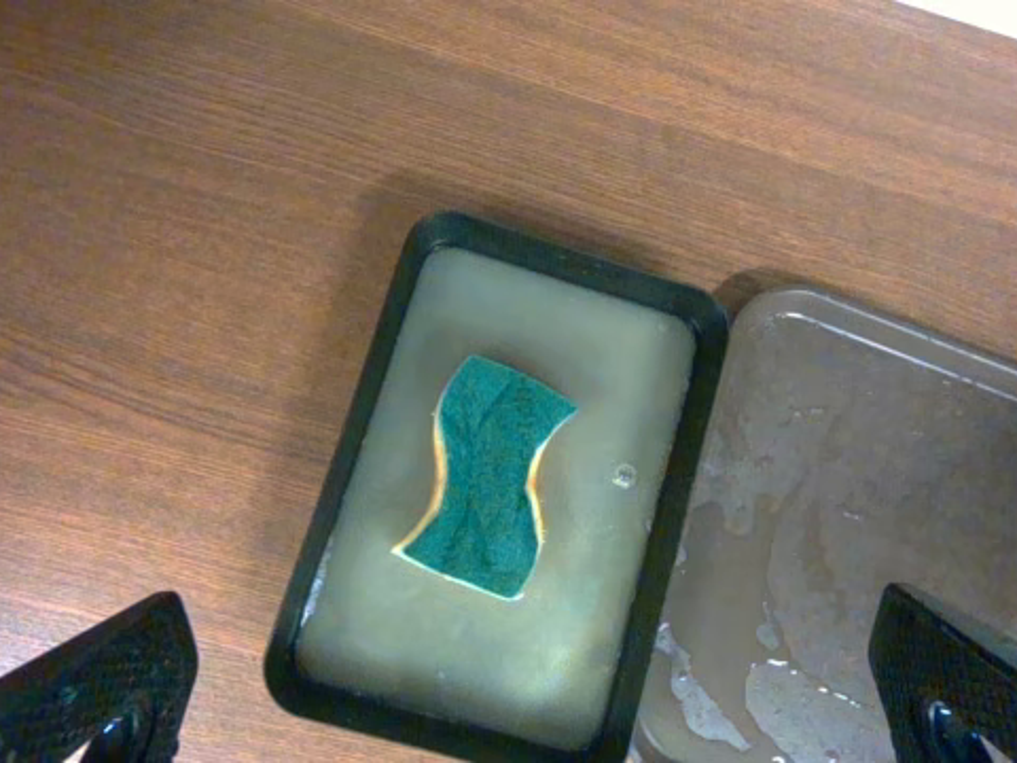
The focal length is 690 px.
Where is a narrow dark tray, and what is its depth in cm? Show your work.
Position in the image: (316, 700)
Edge pixels: (335, 451), (671, 554)
Size in pixels = √((671 - 335)² + (554 - 451)²) = 351 px
Real size ≈ 19.3 cm
Distance from the camera = focal length · real size / size in pixels = 690 · 19.3 / 351 = 37.9 cm
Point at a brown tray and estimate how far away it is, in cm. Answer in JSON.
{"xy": [910, 465], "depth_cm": 42.7}
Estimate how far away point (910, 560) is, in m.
0.415
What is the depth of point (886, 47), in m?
0.484
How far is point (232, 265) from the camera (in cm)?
40.1
